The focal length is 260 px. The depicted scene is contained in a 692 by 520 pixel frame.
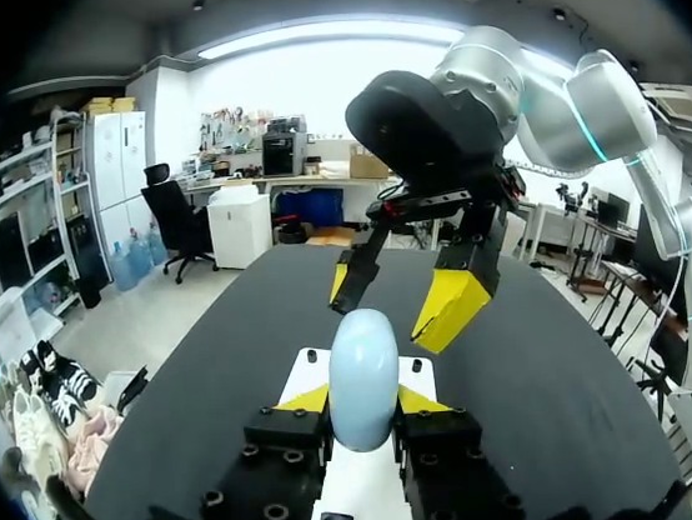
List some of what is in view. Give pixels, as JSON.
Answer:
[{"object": "pale blue earbud case", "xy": [364, 378]}]

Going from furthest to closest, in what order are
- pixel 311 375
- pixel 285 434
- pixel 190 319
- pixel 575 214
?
pixel 575 214, pixel 190 319, pixel 311 375, pixel 285 434

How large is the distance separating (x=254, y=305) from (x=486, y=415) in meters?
0.368

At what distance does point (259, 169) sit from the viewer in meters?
2.867

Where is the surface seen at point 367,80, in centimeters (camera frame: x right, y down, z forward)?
(19.5, -200.5, 243.3)

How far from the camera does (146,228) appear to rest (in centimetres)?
257.4

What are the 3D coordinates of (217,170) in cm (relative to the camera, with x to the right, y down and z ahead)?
(-163.4, -116.2, 294.8)

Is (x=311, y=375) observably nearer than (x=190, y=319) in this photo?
Yes

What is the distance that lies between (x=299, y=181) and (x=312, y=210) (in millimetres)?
382

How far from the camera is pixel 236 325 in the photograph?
36.1cm

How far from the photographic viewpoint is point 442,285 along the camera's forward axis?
0.111m

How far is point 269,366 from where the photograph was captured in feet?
0.941

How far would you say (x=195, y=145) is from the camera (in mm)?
2988

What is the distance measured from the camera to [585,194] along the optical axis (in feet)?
6.581

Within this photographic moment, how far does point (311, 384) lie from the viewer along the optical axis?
0.833 feet

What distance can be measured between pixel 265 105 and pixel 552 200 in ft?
11.568

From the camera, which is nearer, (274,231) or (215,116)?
(274,231)

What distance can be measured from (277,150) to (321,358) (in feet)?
8.334
